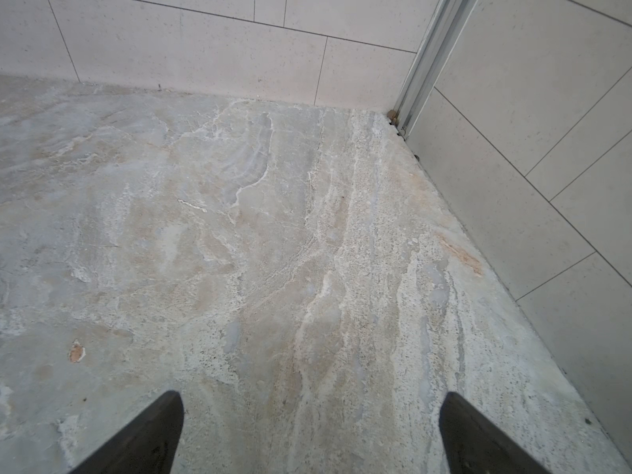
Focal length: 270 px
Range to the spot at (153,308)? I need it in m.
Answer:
0.172 metres from the camera.
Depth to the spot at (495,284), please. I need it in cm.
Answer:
26.1 centimetres.
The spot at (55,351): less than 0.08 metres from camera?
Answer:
nope
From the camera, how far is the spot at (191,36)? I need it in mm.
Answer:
Around 338 millimetres.
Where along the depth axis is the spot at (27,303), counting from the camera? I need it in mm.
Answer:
Close to 156 millimetres.
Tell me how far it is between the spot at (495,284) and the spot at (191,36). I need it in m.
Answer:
Best guess: 0.434 metres.
